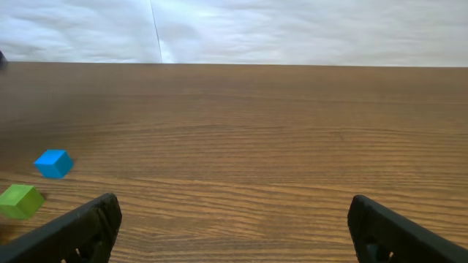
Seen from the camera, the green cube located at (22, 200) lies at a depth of 25.2 cm.
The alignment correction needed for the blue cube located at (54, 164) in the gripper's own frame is 22.8 cm to the left and 10.1 cm down.
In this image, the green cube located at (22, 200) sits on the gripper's left.
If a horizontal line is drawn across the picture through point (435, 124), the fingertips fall below it.
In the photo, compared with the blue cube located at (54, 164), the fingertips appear lower.
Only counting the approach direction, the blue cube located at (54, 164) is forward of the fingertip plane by 16.8 cm.
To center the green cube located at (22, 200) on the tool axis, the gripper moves 22.5 cm to the left and 10.7 cm down.
